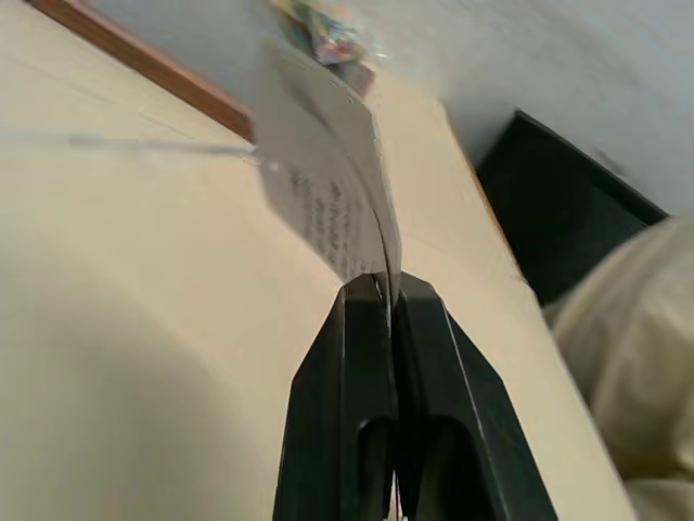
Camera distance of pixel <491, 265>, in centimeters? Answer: Roughly 39.2 cm
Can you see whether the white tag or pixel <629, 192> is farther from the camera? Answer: Pixel <629, 192>
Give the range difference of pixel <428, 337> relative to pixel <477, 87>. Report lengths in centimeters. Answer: Roughly -73.0 cm
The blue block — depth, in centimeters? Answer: I can't see the blue block here.
